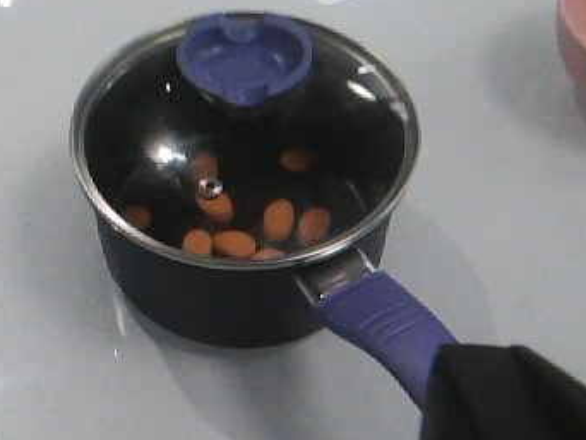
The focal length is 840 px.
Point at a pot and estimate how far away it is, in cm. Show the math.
Pixel: (244, 144)
Edges: (230, 344), (319, 26)
Apparent size = √((319 − 230)² + (344 − 26)²) = 330 px
True size ≈ 17.4 cm
Distance = focal length × true size ÷ apparent size = 840 × 17.4 ÷ 330 = 44.3 cm
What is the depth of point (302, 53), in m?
0.37
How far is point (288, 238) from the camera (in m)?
0.47
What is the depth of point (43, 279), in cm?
47.0
